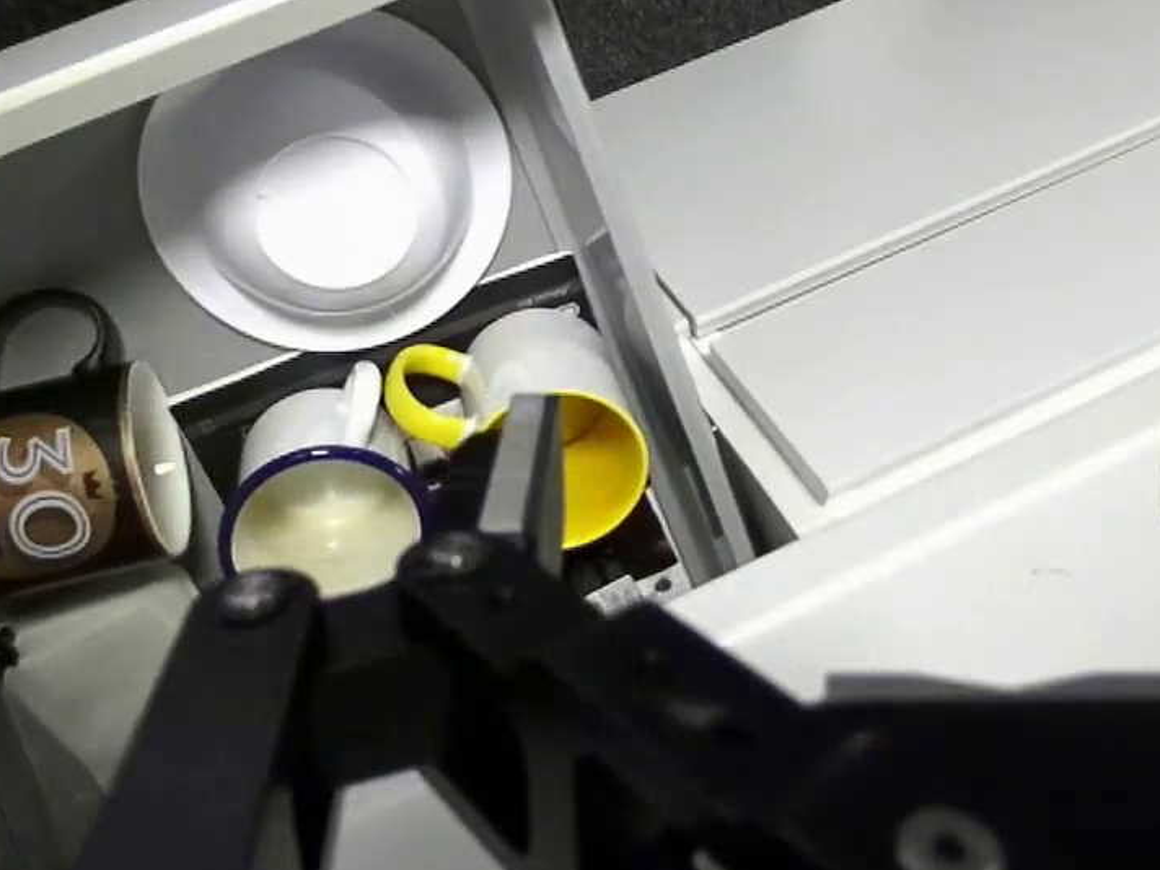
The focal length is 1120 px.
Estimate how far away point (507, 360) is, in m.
0.53
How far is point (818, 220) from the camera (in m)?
0.73
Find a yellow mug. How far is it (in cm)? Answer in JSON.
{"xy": [538, 354], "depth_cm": 52.6}
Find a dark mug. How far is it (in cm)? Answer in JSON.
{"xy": [46, 500], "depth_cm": 45.2}
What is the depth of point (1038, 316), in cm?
56.4
